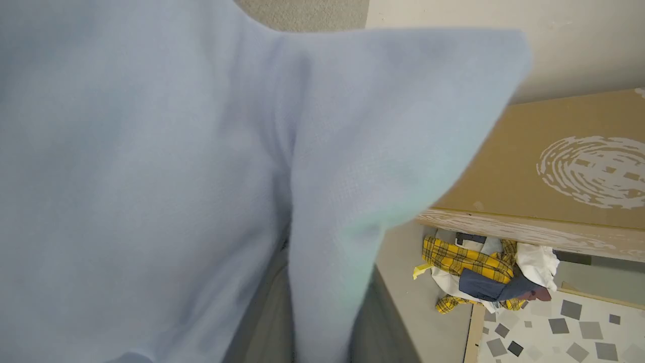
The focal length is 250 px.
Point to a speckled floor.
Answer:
[554,328]

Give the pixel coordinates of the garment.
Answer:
(151, 176)

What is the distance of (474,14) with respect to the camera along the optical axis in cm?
36.3

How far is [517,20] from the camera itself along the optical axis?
346 millimetres

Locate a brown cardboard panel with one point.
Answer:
(554, 166)
